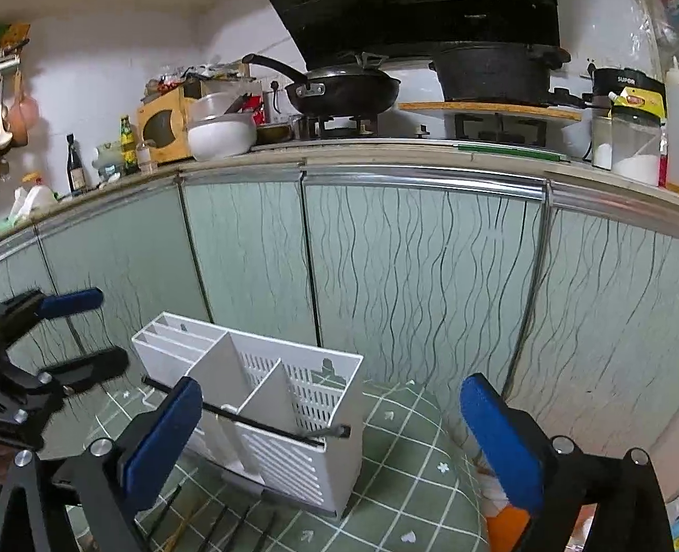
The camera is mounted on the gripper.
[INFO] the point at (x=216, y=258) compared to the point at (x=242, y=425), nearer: point at (x=242, y=425)
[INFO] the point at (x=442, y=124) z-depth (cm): 94.7
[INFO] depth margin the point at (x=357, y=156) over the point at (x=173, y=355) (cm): 27.6
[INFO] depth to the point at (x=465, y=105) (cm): 54.8
